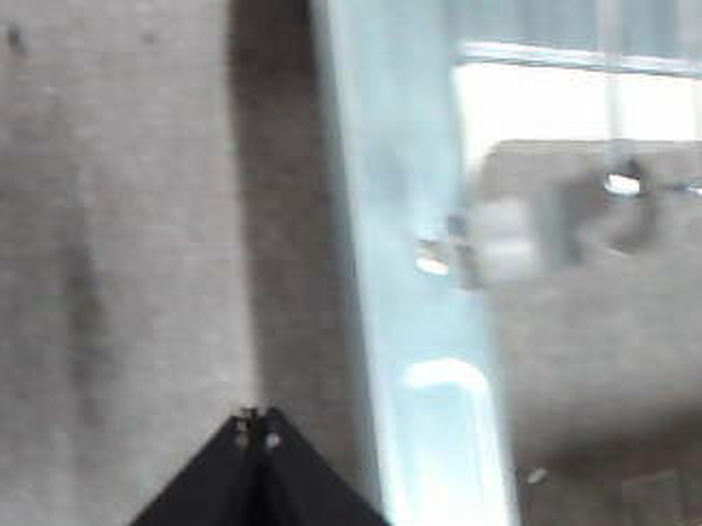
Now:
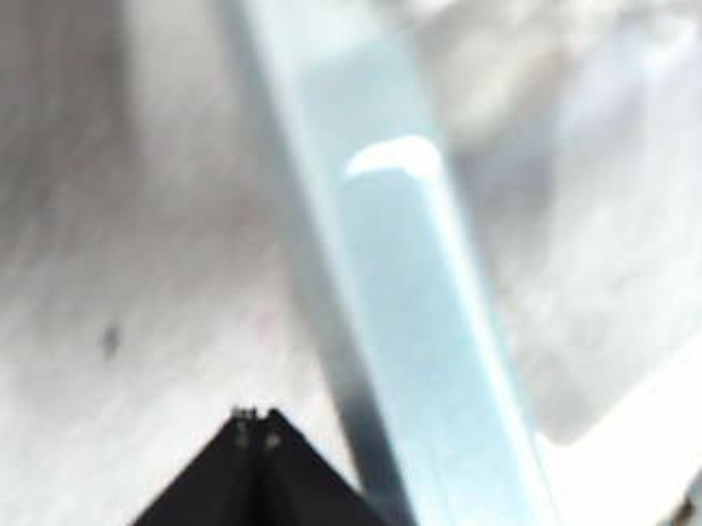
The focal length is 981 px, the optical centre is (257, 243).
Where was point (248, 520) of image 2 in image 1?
on the gripper
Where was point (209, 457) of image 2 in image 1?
on the gripper
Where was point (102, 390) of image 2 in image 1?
out of view
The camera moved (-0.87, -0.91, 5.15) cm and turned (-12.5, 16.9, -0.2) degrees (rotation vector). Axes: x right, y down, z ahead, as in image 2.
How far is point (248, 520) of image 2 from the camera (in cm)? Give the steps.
Match in image 1: it moves with the camera, so can't triangulate
Depth ≈ 10.7 cm
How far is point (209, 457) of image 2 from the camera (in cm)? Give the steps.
Match in image 1: it moves with the camera, so can't triangulate
Depth ≈ 11.3 cm
